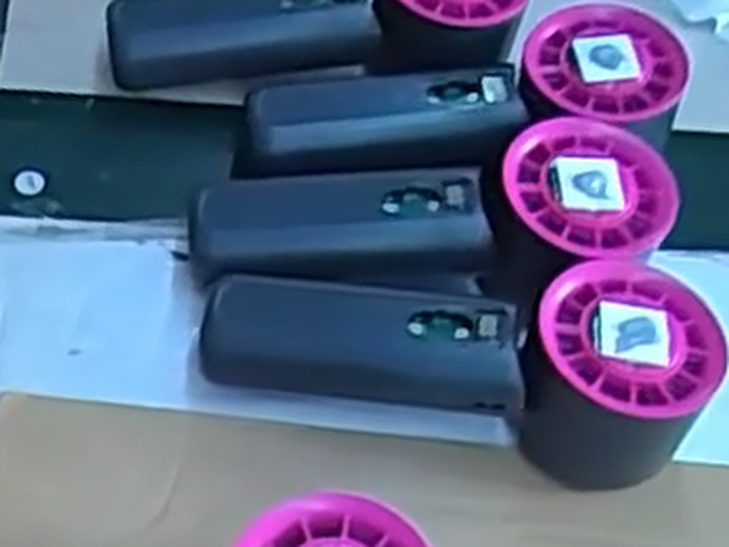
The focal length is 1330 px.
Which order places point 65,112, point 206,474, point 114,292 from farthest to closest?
1. point 65,112
2. point 114,292
3. point 206,474

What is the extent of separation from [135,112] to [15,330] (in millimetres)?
112

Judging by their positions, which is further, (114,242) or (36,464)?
(114,242)

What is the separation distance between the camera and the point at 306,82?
0.491 meters

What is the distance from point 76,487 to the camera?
41.0 centimetres

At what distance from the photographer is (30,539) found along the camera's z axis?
39.4 centimetres

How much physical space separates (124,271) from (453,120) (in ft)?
0.424

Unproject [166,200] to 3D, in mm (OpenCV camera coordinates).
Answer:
(-72, -27, 481)

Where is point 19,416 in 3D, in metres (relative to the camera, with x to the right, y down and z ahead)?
(-0.111, 0.046, 0.424)

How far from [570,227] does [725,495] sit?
10.0 cm

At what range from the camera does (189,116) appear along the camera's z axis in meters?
0.511

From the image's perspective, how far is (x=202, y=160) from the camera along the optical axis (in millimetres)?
499

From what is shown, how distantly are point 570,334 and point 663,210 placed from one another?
0.197 ft

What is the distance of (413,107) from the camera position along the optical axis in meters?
0.481

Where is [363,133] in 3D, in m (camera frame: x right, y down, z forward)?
(0.000, -0.050, 0.475)

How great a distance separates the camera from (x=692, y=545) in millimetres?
439

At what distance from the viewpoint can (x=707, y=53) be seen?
22.44 inches

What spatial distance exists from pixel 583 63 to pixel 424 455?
15.3 cm

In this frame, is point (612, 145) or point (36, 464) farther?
point (612, 145)

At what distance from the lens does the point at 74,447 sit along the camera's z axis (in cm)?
42.0

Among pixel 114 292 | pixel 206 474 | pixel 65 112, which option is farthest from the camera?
pixel 65 112

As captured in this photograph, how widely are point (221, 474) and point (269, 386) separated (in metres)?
0.035

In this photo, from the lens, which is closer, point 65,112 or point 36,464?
point 36,464
